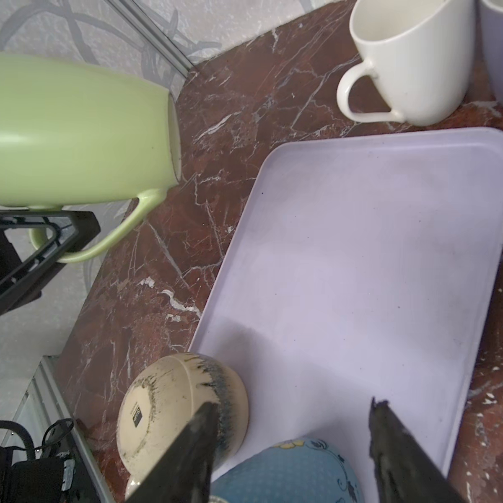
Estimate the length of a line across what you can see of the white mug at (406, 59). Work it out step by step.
True size ≈ 8.3 cm
Edges: (361, 57), (471, 64)
Size in the image = √((471 - 361)² + (64 - 57)²) = 110 px
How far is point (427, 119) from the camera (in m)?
0.25
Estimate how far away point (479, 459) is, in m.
0.17
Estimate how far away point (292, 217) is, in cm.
32.6
